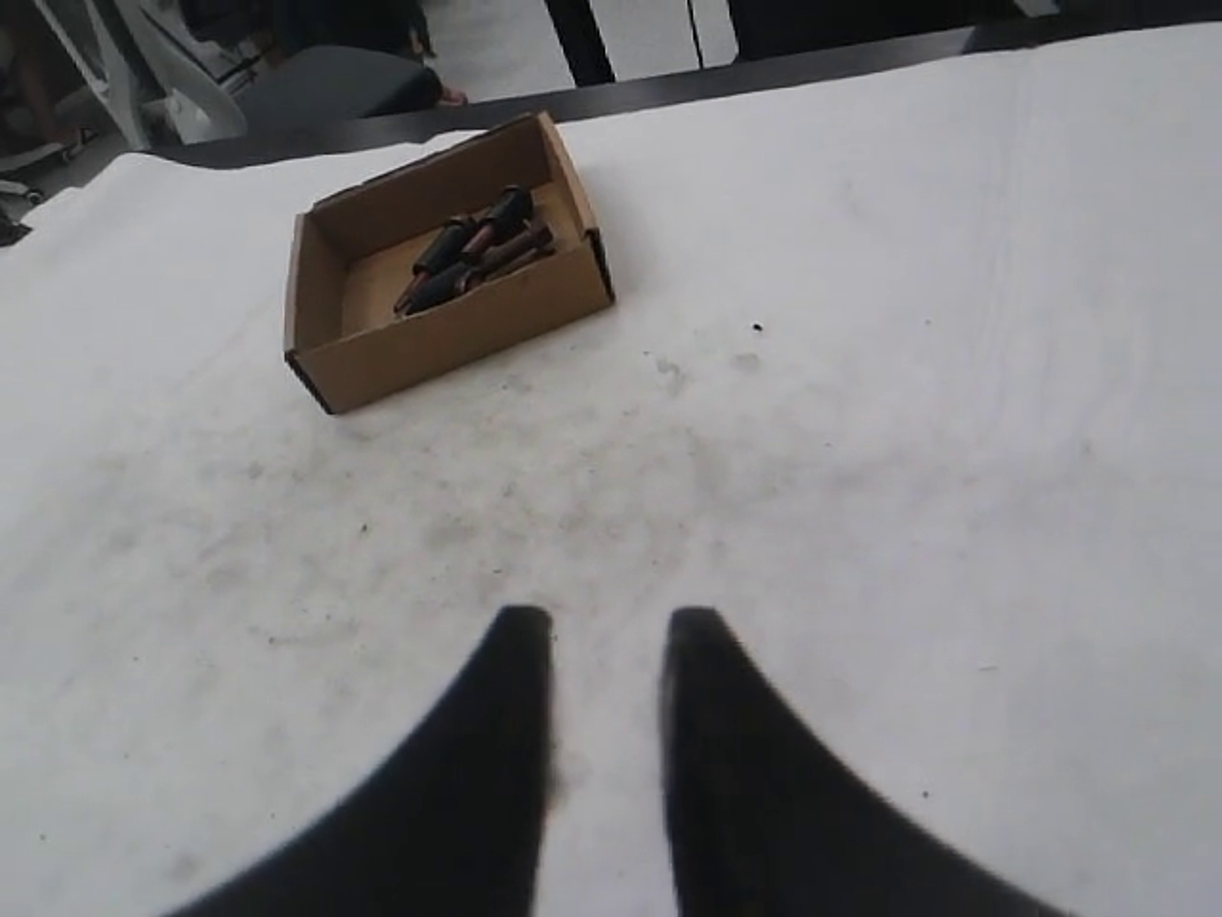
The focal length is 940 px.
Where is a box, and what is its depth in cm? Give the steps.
Pixel: (354, 354)
Edges: (285, 326), (589, 202)
Size in the image = √((589 - 285)² + (326 - 202)²) = 328 px
Physical size ≈ 15.3 cm
Depth = focal length × physical size / size in the image = 940 × 15.3 / 328 = 43.8 cm
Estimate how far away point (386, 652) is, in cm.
33.0
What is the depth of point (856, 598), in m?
0.29
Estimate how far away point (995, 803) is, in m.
0.23
